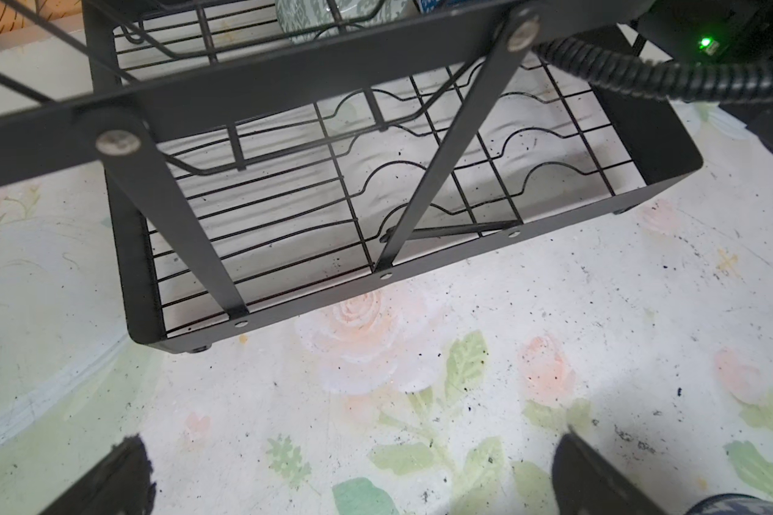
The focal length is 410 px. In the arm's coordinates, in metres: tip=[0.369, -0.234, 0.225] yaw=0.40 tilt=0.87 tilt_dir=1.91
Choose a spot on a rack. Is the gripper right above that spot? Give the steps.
Rack: at (321, 174)
Spot straight below the gripper: (328, 432)
Gap right in the picture ≈ -0.009 m
Gap up in the picture ≈ 0.177 m
Picture right, in the arm's axes = (cos(yaw), sin(yaw)) = (cos(0.40), sin(0.40)) = (0.921, 0.389)
Picture up, in the arm's axes = (-sin(yaw), cos(yaw)) = (-0.389, 0.921)
Move = gap right * picture right + gap up * picture up = -0.009 * (0.921, 0.389) + 0.177 * (-0.389, 0.921) = (-0.077, 0.160) m
Target = tip + move = (0.369, -0.234) + (-0.077, 0.160) = (0.292, -0.074) m
Distance to move = sqrt((-0.077)^2 + 0.160^2) = 0.178 m
Lined up (within 0.02 m)? 0.178 >= 0.02, so no
